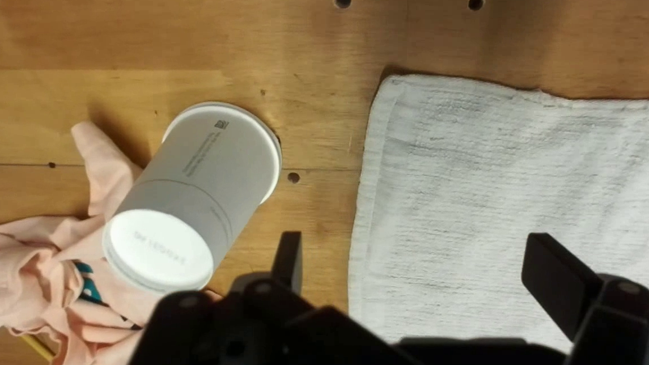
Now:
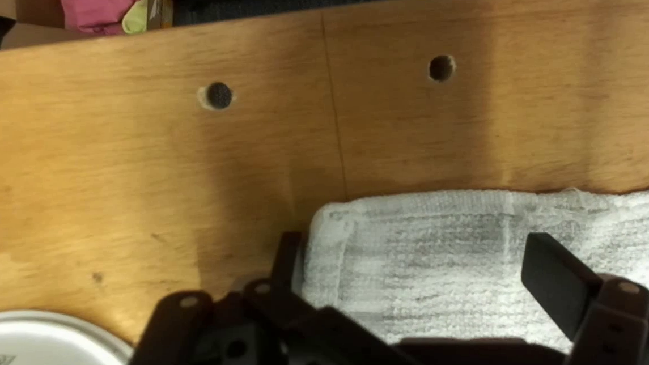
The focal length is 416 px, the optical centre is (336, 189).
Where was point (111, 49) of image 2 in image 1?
out of view
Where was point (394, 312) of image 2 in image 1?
[416, 143]
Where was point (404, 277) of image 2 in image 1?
[426, 124]
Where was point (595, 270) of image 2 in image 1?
[541, 141]
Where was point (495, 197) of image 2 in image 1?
[489, 87]
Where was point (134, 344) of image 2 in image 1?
[275, 132]
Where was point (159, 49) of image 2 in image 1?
out of view
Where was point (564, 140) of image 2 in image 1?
[542, 59]
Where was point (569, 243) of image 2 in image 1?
[528, 123]
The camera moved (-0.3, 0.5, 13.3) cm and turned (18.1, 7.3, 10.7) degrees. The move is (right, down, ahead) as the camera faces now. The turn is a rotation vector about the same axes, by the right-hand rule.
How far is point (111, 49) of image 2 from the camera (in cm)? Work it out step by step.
In image 1: out of view, so can't triangulate
Estimated depth ≈ 13.8 cm
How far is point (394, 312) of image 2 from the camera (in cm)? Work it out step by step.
In image 1: (416, 143)
Lens distortion: small
Corrected for the turn = (416, 143) rotated by (-18.1, -7.3, -10.7) degrees = (365, 266)
Shift in y = 266 - 312 = -46 px
Pixels from centre = 266 - 189 = 77 px
Depth = (focal length · move down - pixels from centre · move ahead) / shift = (416 · 0.5 - 77 · 13.3) / (-46) = (208 - 1024.1) / (-46) = -816.1 / (-46) = 17.7 cm
